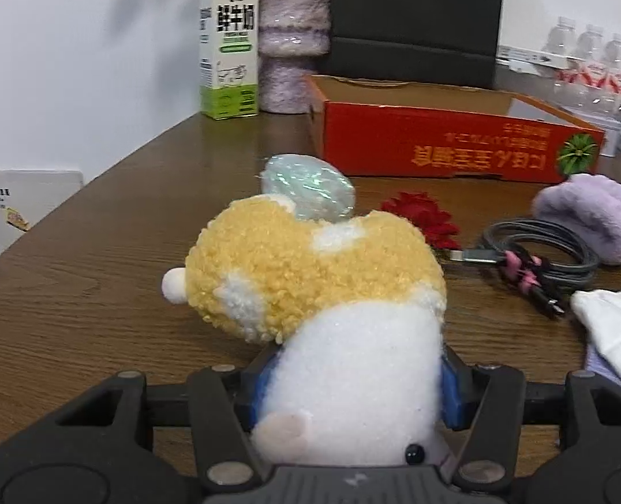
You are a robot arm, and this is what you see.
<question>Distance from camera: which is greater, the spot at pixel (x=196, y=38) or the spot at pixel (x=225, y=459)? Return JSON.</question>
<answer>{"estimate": "spot at pixel (x=196, y=38)"}</answer>
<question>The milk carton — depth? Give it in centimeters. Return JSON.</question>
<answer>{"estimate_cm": 56.4}</answer>
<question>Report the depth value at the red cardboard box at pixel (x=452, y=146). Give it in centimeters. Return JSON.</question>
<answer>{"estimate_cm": 39.0}</answer>
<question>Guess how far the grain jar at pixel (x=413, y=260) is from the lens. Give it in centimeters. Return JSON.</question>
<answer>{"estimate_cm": null}</answer>
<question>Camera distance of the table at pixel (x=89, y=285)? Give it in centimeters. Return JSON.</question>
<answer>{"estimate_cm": 23.8}</answer>
